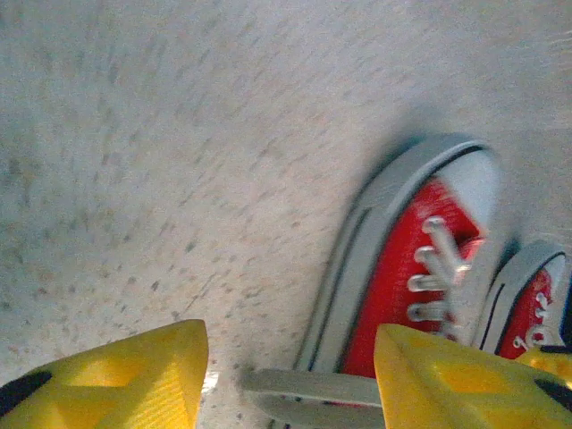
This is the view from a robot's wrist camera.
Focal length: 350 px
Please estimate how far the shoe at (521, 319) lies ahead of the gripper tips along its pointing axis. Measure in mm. 189 millimetres more.
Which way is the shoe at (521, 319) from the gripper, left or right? It's right for the shoe at (521, 319).
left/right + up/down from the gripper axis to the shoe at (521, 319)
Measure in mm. It's 224 millimetres right and 171 millimetres down.
